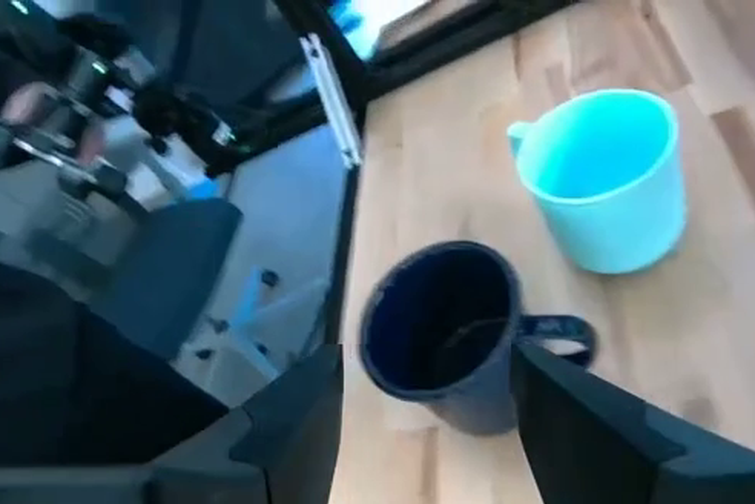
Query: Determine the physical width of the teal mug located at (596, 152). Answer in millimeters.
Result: 78 millimetres
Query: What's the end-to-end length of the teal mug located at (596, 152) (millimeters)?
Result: 113 millimetres
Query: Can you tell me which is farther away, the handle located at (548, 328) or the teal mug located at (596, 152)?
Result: the teal mug
